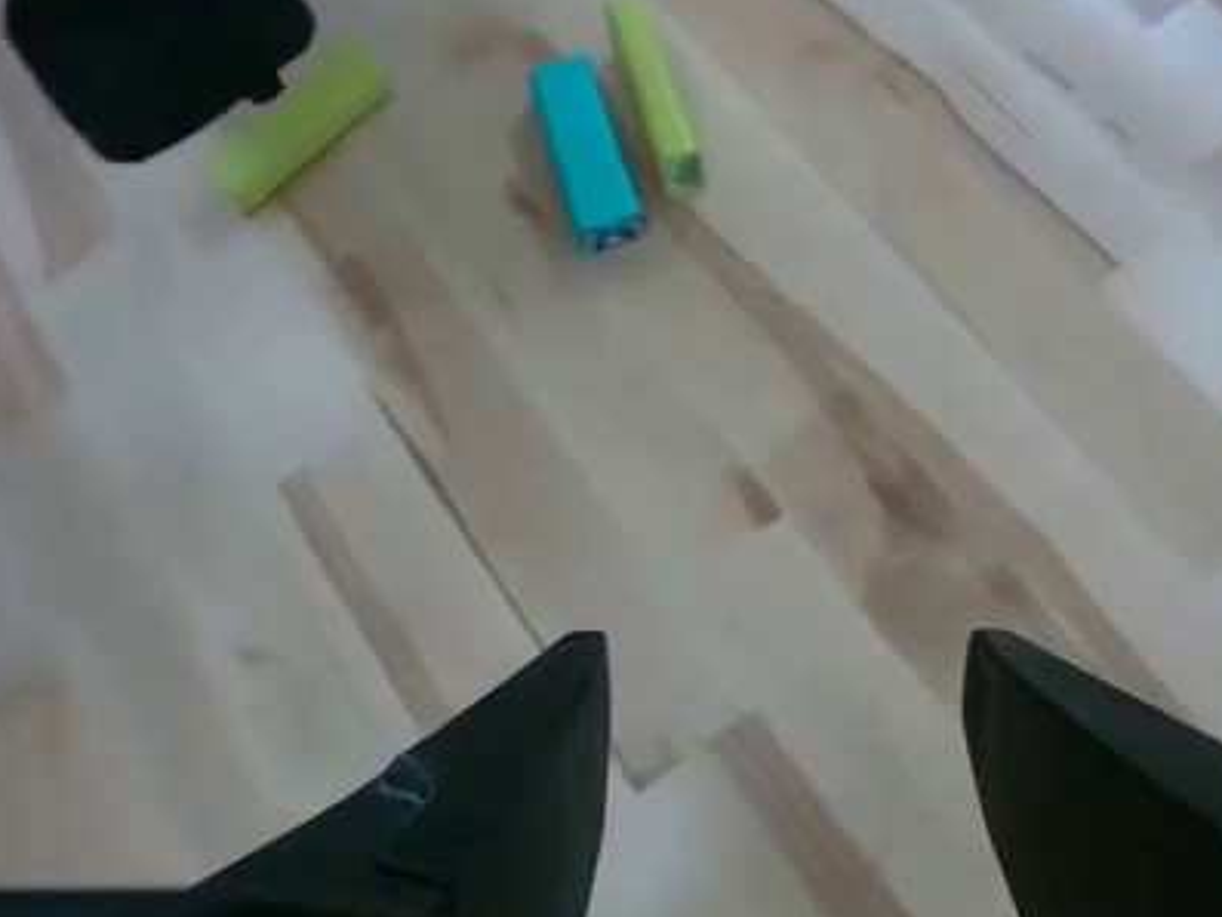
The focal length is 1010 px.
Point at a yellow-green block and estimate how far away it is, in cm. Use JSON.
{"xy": [284, 133], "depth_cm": 37.3}
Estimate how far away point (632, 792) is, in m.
0.30
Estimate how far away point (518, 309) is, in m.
0.35
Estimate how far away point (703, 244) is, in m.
0.36
